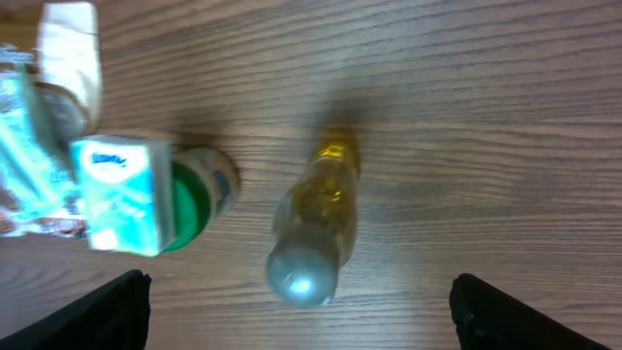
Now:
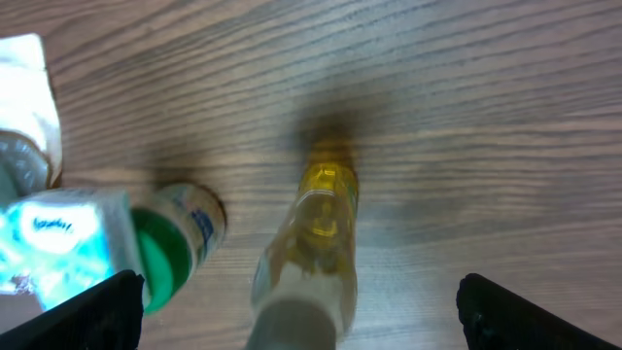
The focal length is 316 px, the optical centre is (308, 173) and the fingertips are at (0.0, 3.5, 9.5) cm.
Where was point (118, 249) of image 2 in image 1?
[158, 188]
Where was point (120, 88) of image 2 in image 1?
[160, 58]
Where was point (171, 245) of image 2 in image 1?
[197, 193]
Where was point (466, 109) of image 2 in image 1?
[459, 107]
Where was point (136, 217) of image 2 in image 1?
[173, 165]
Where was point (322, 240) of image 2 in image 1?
[329, 203]
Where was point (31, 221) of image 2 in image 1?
[90, 155]
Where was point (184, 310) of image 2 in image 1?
[191, 265]
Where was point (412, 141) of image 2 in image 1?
[411, 130]
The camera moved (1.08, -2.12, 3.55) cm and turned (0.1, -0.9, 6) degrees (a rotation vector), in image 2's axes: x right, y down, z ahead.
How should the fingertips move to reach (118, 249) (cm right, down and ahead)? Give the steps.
In image 1: (158, 188)
Lens distortion: small
Without the rotation = (158, 188) rotated by (-0.1, 0.9, -6) degrees = (166, 204)
Parallax in x = 166 - 118 = 48 px
Pixels from centre = 166 - 308 = -142 px
Depth = (focal length * move right - pixels from centre * move ahead) / parallax = (316 * 1.08 - (-142) * 3.55) / 48 = (341.28 - (-504.1)) / 48 = 845.38 / 48 = 17.6 cm
Right of the camera = (x - centre x) * depth / focal length = (118 - 308) * 17.6 / 316 = -10.6 cm
Down from the camera = (y - centre y) * depth / focal length = (249 - 173) * 17.6 / 316 = 4.2 cm
Offset = (right, down, depth) - fingertips = (-10.6, 4.2, 17.6) - (0.0, 3.5, 9.5) = (-10.6, 0.7, 8.1) cm
Would closing now pinch that exact spot? no
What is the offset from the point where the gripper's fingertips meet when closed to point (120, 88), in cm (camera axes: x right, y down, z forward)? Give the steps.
In image 1: (160, 58)
Lens distortion: small
Without the rotation = (160, 58) rotated by (-0.1, 0.9, -6) degrees = (155, 75)
Parallax in x = 155 - 120 = 35 px
Pixels from centre = 155 - 308 = -153 px
Depth = (focal length * move right - pixels from centre * move ahead) / parallax = (316 * 1.08 - (-153) * 3.55) / 35 = (341.28 - (-543.15)) / 35 = 884.43 / 35 = 25.3 cm
Right of the camera = (x - centre x) * depth / focal length = (120 - 308) * 25.3 / 316 = -15.1 cm
Down from the camera = (y - centre y) * depth / focal length = (88 - 173) * 25.3 / 316 = -6.8 cm
Offset = (right, down, depth) - fingertips = (-15.1, -6.8, 25.3) - (0.0, 3.5, 9.5) = (-15.1, -10.3, 15.8) cm
Would closing now pinch that exact spot? no
